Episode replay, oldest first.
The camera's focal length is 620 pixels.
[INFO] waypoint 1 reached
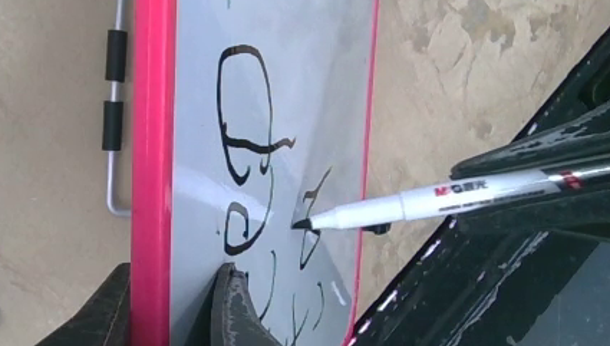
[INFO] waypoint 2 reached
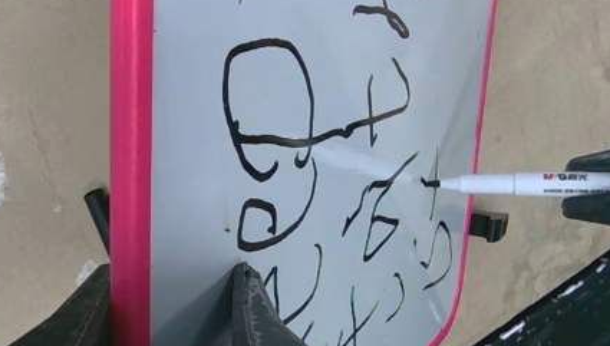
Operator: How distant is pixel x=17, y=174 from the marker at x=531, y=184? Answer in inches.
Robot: 9.4 in.
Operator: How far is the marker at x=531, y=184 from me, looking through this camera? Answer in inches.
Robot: 10.5 in.
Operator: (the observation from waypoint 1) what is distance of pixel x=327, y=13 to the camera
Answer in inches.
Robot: 9.2 in.
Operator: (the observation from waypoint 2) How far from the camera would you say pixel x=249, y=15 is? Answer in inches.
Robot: 5.4 in.
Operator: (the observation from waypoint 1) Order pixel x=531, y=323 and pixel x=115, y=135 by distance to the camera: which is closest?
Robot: Pixel x=115, y=135.
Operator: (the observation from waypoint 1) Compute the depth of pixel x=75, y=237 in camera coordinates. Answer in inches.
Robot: 12.4 in.
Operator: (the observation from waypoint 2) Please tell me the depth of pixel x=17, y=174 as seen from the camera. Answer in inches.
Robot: 11.7 in.
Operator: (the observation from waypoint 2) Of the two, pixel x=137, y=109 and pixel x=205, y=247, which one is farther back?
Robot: Pixel x=205, y=247.
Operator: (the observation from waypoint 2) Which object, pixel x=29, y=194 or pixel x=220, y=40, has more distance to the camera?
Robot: Pixel x=29, y=194.
